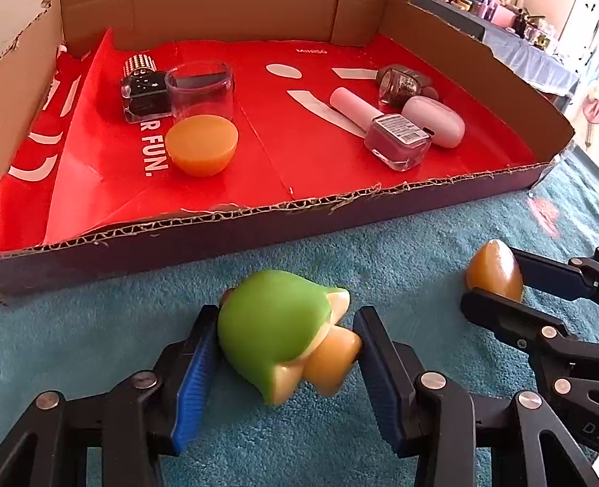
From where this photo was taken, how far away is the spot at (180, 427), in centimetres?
6.6
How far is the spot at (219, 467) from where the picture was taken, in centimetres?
8.9
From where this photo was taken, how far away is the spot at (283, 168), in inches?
7.0
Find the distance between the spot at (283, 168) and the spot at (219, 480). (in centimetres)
14.9
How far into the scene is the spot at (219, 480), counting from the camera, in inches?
3.4
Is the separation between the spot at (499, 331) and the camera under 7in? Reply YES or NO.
YES
